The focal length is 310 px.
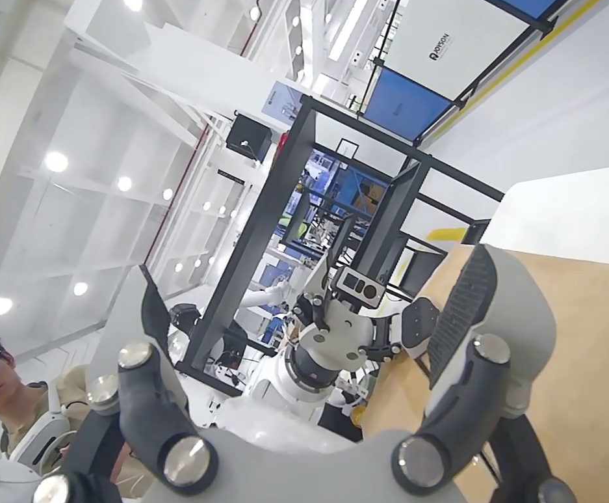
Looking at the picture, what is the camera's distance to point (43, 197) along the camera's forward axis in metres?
3.485

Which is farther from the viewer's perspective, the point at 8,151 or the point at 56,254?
the point at 56,254

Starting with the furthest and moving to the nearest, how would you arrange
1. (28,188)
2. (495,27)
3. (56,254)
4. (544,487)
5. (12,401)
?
(56,254) → (28,188) → (495,27) → (12,401) → (544,487)

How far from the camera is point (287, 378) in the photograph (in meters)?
0.347

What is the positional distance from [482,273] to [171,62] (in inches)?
154.05

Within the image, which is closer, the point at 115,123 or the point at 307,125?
the point at 307,125

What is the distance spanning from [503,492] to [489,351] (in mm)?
34

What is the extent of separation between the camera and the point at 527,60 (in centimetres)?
217.7

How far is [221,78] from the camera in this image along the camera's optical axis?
319.2 centimetres

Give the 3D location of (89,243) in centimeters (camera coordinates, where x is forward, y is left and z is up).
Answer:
(440.8, 296.0, 8.4)

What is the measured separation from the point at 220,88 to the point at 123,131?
171.1cm

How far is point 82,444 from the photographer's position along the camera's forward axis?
7.3 cm

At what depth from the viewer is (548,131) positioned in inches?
61.65

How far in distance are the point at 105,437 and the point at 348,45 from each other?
559.3cm

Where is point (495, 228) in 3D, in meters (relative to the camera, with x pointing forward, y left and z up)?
(0.592, -0.370, 0.038)

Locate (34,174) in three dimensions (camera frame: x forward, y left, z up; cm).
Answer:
(323.9, 280.5, 77.2)

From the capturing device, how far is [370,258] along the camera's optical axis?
0.860m

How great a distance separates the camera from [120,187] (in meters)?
4.423

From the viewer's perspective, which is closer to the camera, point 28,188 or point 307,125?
point 307,125

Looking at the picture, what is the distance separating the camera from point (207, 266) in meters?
5.729

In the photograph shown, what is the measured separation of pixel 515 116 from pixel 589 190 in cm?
208.0

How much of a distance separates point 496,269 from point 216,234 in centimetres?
576.8

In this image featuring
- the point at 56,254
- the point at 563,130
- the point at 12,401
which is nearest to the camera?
the point at 12,401
